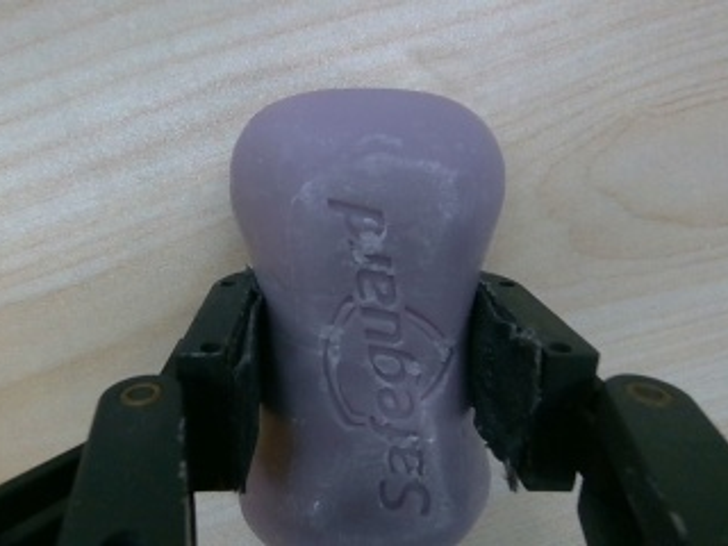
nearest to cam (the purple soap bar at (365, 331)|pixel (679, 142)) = The purple soap bar at (365, 331).
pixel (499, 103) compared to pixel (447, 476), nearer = Pixel (447, 476).
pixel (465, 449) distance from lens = 86 millimeters.
